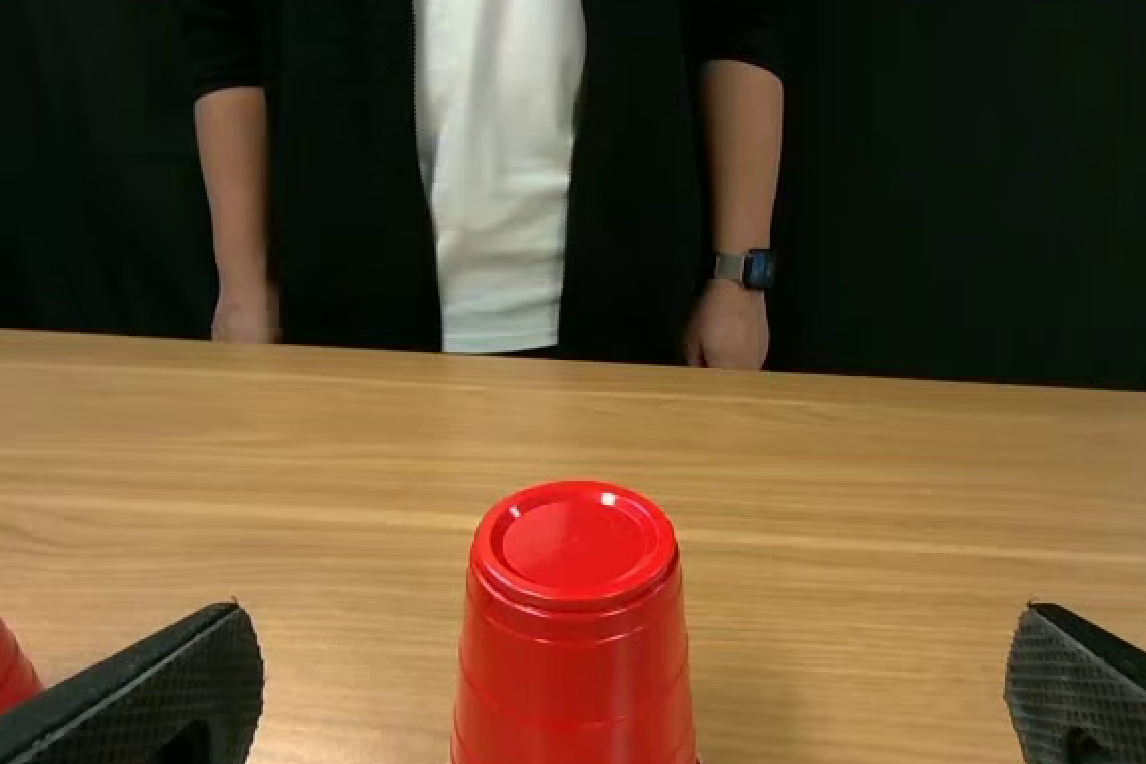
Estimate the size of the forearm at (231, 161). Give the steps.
Physical span: about 17.0 cm
Opposite edges: (231, 89), (231, 286)
Apparent span = 286 - 89 = 197 px
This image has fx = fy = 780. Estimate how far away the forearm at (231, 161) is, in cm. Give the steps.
Distance from the camera = focal length * physical span / apparent span = 780 * 17.0 / 197 = 67.3 cm
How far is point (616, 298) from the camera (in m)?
0.69
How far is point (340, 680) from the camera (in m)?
0.33
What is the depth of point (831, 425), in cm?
55.4
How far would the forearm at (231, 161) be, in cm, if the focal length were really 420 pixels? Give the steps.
Distance from the camera = focal length * physical span / apparent span = 420 * 17.0 / 197 = 36.2 cm
